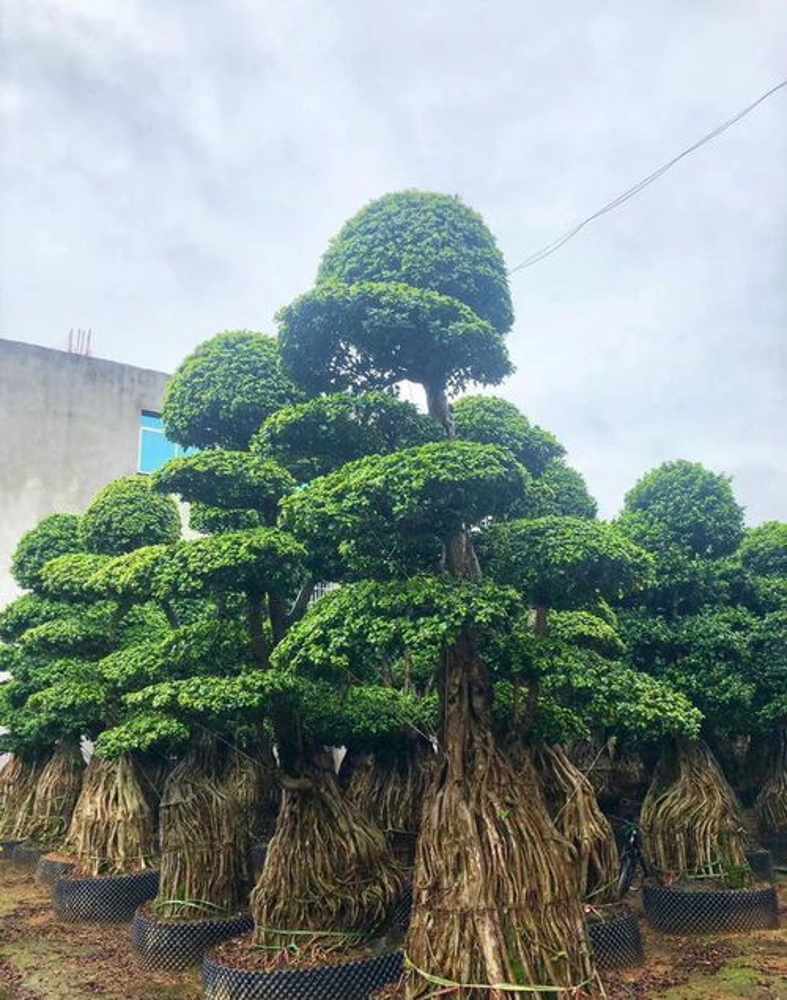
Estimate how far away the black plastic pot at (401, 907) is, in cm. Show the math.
Edge pixels: (408, 889), (399, 931)
Physical span ≈ 35.9 cm
Span in the image = √((408 − 399)² + (931 − 889)²) = 43 px
Focal length ≈ 800 px
Distance from the camera = focal length × physical span ÷ span in the image = 800 × 35.9 ÷ 43 = 667.9 cm
